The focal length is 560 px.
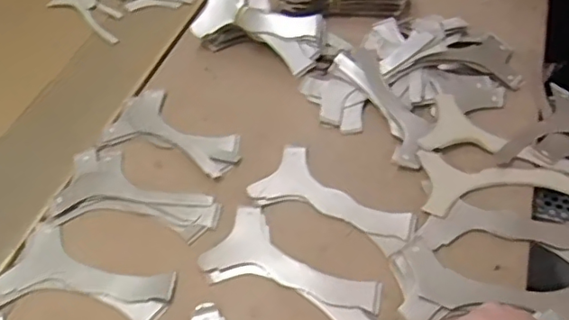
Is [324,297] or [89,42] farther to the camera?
[89,42]

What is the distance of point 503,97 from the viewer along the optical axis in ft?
2.33

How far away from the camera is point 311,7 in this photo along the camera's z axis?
0.83 metres

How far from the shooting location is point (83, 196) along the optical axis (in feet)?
2.14

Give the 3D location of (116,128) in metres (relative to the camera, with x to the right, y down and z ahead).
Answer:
(-0.217, -0.041, 0.720)

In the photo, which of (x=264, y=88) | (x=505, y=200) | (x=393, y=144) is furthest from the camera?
(x=264, y=88)

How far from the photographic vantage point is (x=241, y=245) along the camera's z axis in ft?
1.98

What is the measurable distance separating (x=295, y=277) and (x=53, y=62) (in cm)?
52.9

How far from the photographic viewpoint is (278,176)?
0.66m

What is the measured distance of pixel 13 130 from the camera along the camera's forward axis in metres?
0.77

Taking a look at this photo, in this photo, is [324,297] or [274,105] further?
[274,105]

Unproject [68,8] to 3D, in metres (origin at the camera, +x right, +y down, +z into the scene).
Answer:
(-0.359, -0.251, 0.918)

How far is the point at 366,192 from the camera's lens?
63.2cm

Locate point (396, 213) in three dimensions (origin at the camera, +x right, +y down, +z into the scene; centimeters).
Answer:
(12.2, 5.8, 61.3)

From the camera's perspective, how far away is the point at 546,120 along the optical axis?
2.275 ft

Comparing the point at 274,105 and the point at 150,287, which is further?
the point at 274,105

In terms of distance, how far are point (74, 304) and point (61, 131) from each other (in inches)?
11.32

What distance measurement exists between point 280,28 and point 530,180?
376mm

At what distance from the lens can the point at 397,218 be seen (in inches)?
23.89

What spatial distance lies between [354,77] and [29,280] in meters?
0.46

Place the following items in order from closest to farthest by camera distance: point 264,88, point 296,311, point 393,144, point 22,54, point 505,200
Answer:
point 296,311, point 505,200, point 393,144, point 264,88, point 22,54

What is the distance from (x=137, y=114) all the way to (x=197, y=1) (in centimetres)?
26.5

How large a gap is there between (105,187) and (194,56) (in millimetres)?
248
